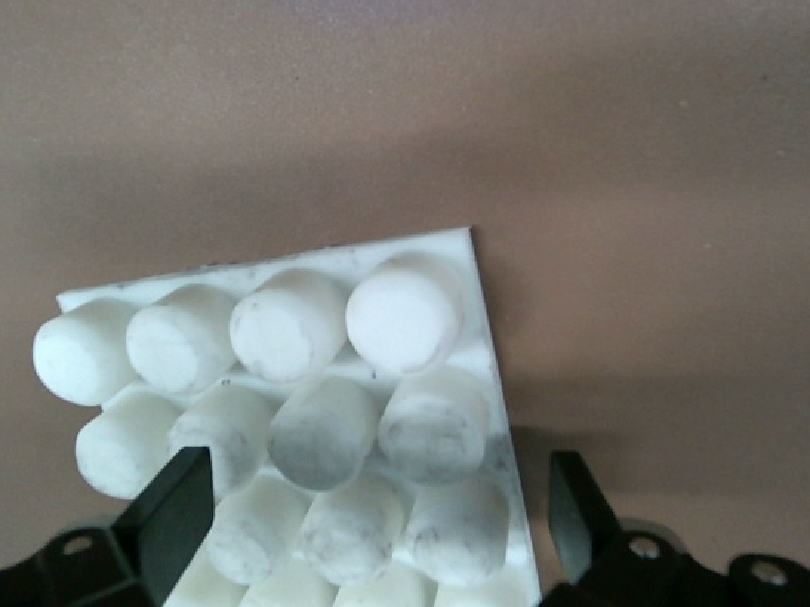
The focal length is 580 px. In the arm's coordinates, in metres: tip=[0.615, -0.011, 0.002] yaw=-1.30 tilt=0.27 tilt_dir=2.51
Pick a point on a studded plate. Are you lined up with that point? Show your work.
Studded plate: at (316, 415)
Going straight down, the gripper lands at: (390, 454)
Gap right in the image ≈ -0.015 m
Gap up in the image ≈ 0.021 m
Image right, in the arm's axes = (cos(yaw), sin(yaw)) = (cos(-1.30), sin(-1.30)) = (0.267, -0.964)
Image up, in the arm's axes = (-sin(yaw), cos(yaw)) = (0.964, 0.267)
Move = gap right × image right + gap up × image up = -0.015 × (0.267, -0.964) + 0.021 × (0.964, 0.267) = (0.016, 0.020) m
Target = tip + move = (0.615, -0.011) + (0.016, 0.020) = (0.631, 0.009) m
Distance to move = √(0.016² + 0.020²) = 0.026 m
Lined up (within 0.02 m)? 0.026 ≥ 0.02, so no
